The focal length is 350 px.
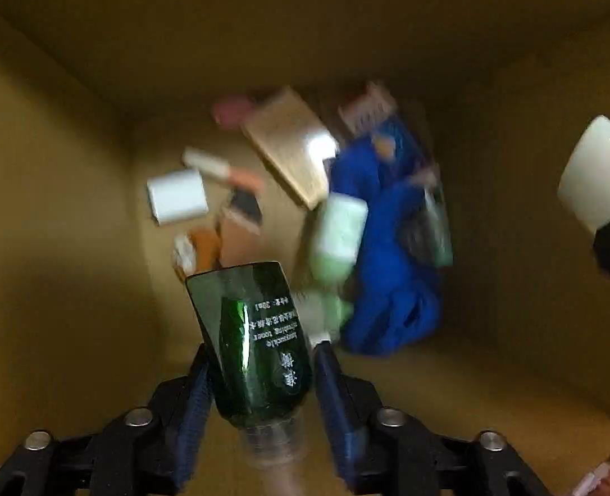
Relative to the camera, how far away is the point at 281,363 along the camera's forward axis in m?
0.10

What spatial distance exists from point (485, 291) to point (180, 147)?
29.5 centimetres

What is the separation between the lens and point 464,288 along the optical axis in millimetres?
305

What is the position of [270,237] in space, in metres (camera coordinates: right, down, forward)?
(-0.030, -0.009, 0.299)

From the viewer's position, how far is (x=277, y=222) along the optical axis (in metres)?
0.30

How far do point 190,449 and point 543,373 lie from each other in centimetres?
24.8

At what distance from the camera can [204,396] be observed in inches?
3.72

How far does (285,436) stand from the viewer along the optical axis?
0.10 meters

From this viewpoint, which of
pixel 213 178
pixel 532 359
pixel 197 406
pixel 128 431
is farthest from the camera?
pixel 213 178

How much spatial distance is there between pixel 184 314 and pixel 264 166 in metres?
0.15

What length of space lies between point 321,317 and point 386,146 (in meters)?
0.17

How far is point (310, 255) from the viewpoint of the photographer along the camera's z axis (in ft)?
0.98

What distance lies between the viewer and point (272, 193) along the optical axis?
29.7 centimetres

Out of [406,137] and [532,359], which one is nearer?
[532,359]

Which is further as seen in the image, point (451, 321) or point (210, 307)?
point (451, 321)

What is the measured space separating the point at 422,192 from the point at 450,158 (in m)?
0.04

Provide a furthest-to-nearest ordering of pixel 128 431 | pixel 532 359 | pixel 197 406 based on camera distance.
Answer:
pixel 532 359 → pixel 197 406 → pixel 128 431

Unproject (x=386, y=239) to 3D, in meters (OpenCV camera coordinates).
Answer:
(0.073, -0.008, 0.304)

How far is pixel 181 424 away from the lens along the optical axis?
7.3cm

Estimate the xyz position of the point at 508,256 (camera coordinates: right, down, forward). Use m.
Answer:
(0.163, 0.005, 0.240)

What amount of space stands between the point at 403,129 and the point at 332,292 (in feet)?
0.54

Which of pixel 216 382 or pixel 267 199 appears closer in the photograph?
pixel 216 382

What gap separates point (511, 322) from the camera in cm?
23.8
